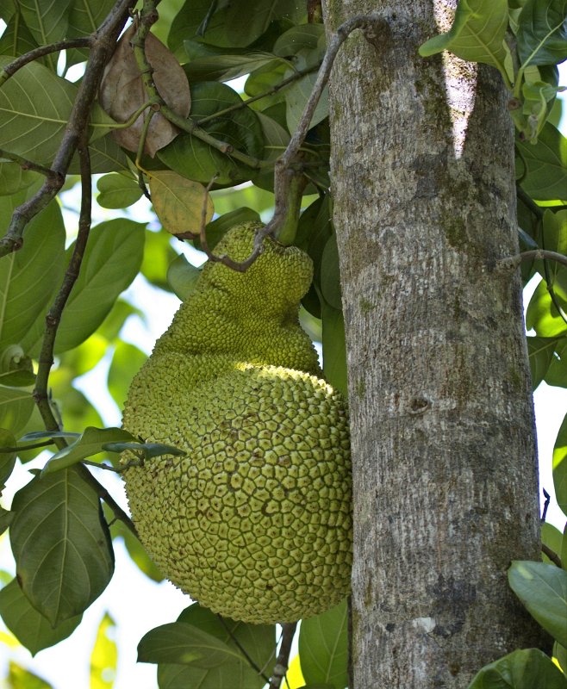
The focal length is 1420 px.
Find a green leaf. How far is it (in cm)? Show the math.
Location: (61, 544)
Opposite edges: (54, 474), (66, 618)
Size in the image = √((66 − 54)² + (618 − 474)²) = 144 px
Real size ≈ 14.9 cm
Depth = focal length × real size / size in the image = 1420 × 14.9 / 144 = 146.9 cm
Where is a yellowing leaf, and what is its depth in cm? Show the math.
Location: (178, 201)
Opposite edges: (152, 171), (199, 227)
Size in the image = √((199 − 152)² + (227 − 171)²) = 73 px
Real size ≈ 7.7 cm
Depth = focal length × real size / size in the image = 1420 × 7.7 / 73 = 149.8 cm
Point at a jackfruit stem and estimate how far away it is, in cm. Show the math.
Location: (289, 206)
Opposite edges: (284, 245), (295, 170)
Size in the image = √((295 − 284)² + (245 − 170)²) = 76 px
Real size ≈ 8.0 cm
Depth = focal length × real size / size in the image = 1420 × 8.0 / 76 = 149.5 cm
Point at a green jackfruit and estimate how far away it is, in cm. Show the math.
Location: (245, 447)
Opposite edges: (231, 230), (255, 619)
Size in the image = √((255 − 231)² + (619 − 230)²) = 390 px
Real size ≈ 35.9 cm
Depth = focal length × real size / size in the image = 1420 × 35.9 / 390 = 130.7 cm
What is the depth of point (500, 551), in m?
1.09
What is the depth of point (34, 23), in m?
1.61
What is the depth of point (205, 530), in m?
1.27
